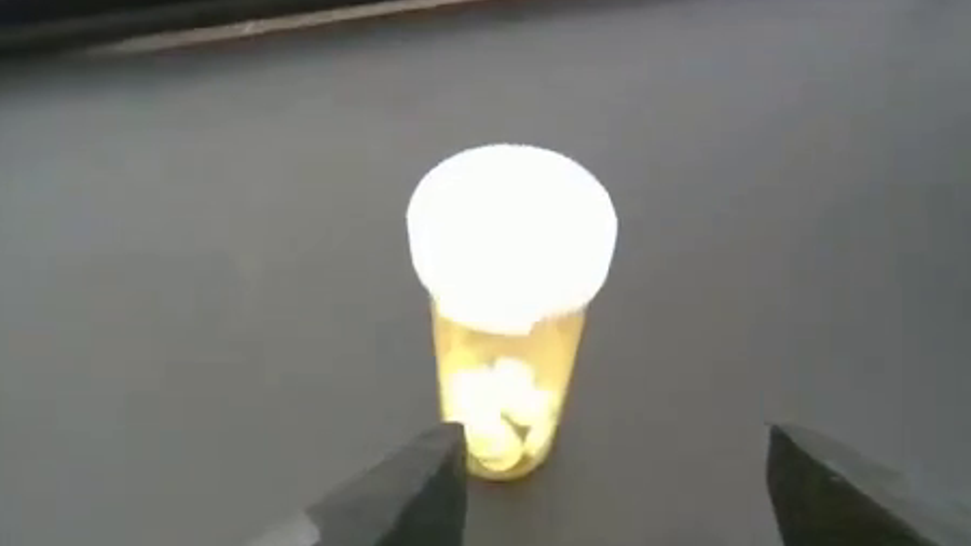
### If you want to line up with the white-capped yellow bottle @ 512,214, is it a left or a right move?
That's left.

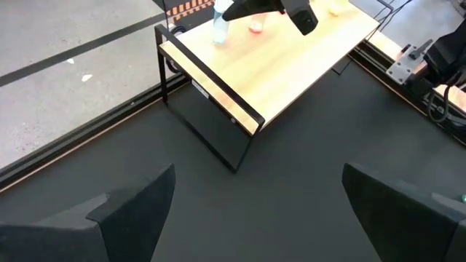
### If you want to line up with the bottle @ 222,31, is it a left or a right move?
That's left.

